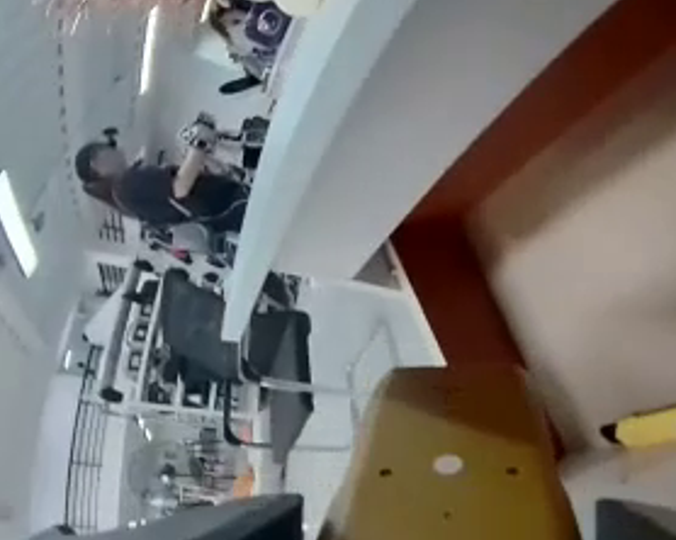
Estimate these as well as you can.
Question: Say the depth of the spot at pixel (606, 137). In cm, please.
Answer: 23.3 cm

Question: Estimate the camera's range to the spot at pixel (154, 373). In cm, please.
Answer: 376.2 cm

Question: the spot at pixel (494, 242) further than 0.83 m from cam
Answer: nope

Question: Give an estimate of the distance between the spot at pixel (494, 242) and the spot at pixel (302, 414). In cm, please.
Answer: 108.8 cm

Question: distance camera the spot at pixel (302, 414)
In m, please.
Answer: 1.247 m

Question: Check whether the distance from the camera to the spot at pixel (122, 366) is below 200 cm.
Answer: nope

